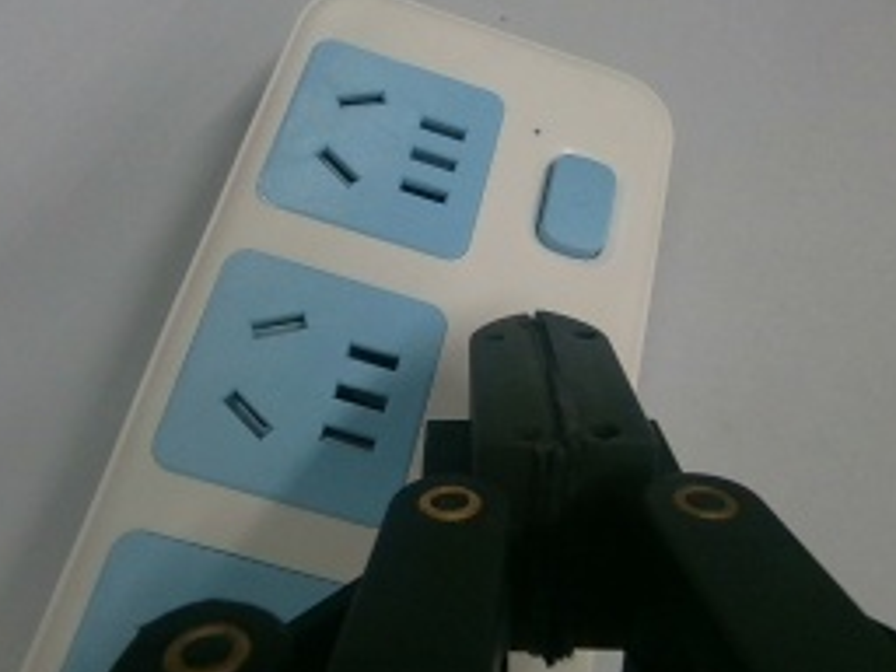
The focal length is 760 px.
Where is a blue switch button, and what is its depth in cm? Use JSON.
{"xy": [572, 229], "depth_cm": 12.4}
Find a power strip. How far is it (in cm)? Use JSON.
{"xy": [449, 183], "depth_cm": 12.4}
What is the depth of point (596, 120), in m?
0.13
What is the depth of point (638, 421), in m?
0.08
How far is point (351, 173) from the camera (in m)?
0.12
